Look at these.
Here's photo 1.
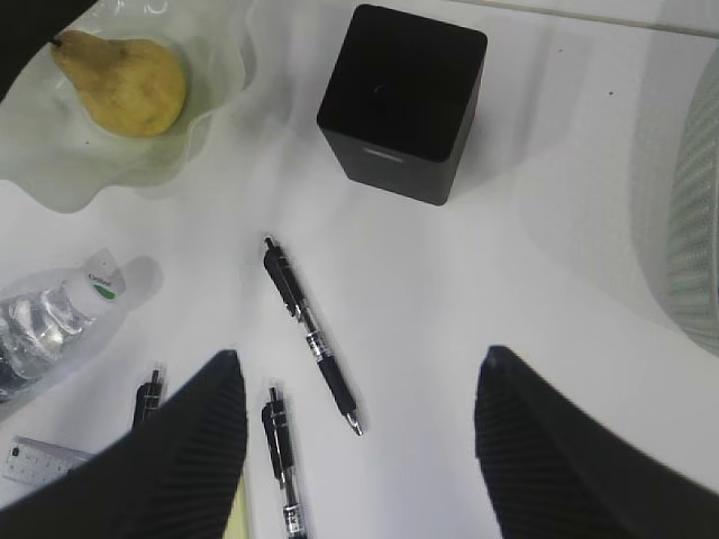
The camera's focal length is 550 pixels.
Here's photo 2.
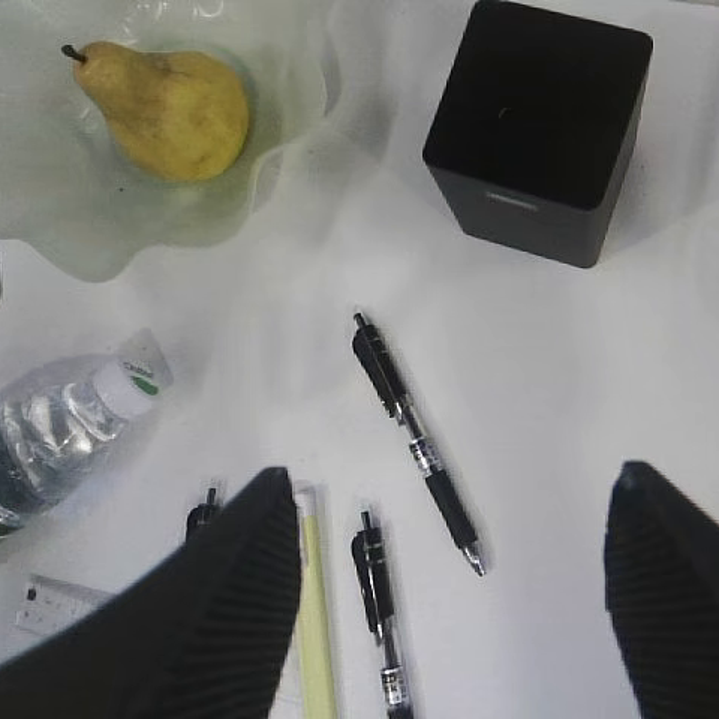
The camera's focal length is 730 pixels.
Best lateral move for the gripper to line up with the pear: left.
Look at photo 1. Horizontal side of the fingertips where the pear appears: left
